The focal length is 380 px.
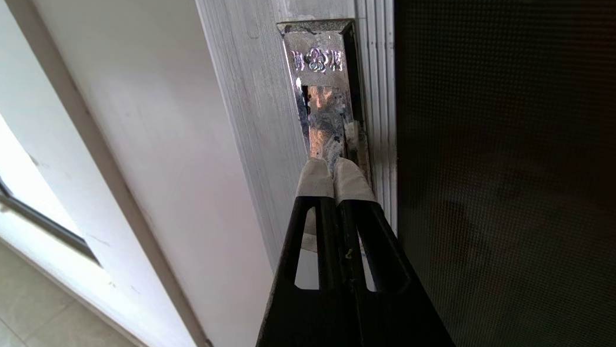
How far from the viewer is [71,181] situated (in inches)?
35.16

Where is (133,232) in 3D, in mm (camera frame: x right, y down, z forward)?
(-400, 135, 856)

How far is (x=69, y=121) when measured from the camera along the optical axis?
27.86 inches

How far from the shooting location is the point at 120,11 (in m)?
0.491

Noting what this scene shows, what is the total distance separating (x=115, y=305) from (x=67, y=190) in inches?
29.30

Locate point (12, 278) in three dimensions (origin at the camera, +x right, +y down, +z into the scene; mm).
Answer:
(-1767, 629, 2198)

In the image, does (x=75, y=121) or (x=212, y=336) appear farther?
(x=212, y=336)

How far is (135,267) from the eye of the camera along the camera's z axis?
991 millimetres

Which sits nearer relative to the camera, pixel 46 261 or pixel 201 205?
pixel 201 205

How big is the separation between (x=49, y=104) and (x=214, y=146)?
1.330 ft

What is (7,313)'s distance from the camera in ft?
6.511

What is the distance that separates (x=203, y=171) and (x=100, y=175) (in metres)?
0.318

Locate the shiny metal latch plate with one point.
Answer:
(322, 92)

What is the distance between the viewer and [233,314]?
886mm

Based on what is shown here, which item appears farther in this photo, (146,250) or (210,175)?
(146,250)

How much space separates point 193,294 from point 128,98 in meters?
0.560

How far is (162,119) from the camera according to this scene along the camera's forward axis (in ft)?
1.898

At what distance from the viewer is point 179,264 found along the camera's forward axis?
0.890 metres

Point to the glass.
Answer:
(533,181)
